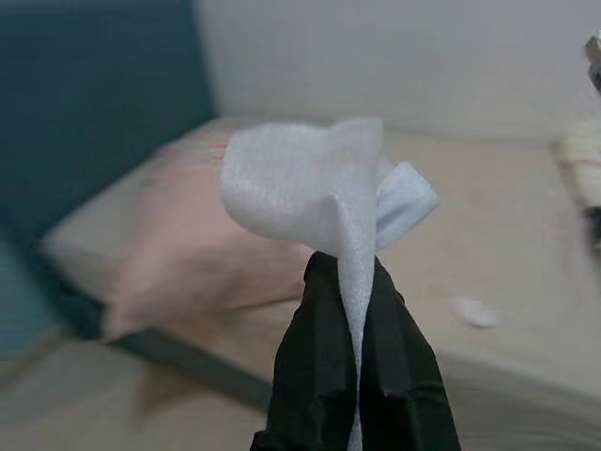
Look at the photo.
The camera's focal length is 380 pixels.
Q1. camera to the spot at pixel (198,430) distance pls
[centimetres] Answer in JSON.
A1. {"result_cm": 90.5}

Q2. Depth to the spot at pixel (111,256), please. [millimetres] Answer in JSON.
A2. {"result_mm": 821}

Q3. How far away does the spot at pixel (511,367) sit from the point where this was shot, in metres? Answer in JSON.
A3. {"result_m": 0.563}

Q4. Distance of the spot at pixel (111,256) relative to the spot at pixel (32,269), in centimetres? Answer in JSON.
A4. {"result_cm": 35.4}

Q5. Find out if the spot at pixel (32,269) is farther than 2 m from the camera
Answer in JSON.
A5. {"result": false}

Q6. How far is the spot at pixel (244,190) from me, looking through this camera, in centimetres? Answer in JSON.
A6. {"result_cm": 10.6}

